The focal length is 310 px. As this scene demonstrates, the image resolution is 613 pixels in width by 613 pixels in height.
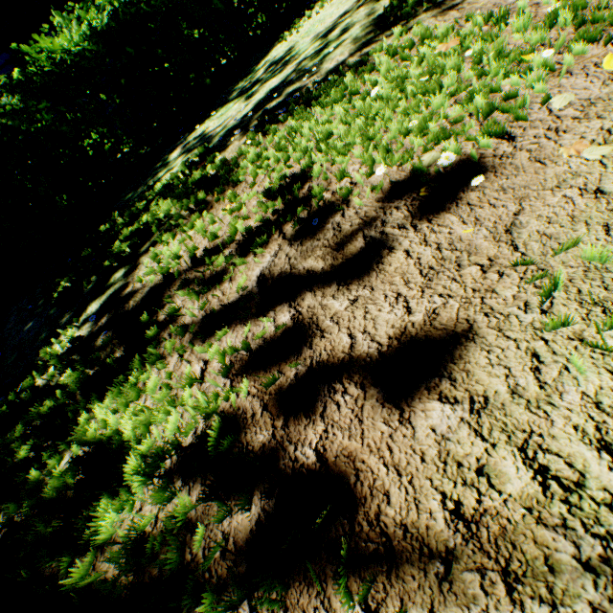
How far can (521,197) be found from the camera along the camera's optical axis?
4.56 ft

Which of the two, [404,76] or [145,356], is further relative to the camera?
[404,76]

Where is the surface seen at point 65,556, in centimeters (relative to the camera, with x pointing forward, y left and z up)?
(148, 116, -121)

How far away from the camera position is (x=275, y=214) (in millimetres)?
2475

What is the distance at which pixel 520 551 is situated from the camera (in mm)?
834

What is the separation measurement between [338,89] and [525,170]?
218 centimetres

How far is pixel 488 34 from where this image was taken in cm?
213

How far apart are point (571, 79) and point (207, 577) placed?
112 inches

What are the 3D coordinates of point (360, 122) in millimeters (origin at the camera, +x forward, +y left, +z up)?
(2387, -421, 1436)

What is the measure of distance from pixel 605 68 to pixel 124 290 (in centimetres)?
378

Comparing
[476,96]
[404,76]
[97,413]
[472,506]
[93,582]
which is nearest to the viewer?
[472,506]

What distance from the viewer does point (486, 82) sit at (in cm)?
189

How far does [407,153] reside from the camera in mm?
1888

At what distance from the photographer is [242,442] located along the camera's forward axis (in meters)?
1.47

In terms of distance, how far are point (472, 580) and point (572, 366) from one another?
71 centimetres

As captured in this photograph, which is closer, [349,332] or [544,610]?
[544,610]

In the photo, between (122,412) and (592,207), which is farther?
(122,412)

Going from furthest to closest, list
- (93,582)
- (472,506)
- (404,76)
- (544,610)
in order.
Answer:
(404,76) > (93,582) > (472,506) > (544,610)

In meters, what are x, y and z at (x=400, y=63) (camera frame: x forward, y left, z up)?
(2.78, -0.85, 2.20)

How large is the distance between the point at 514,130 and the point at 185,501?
244 centimetres

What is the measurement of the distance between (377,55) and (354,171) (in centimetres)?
171

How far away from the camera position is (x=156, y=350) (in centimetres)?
225

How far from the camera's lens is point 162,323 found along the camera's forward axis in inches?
95.4
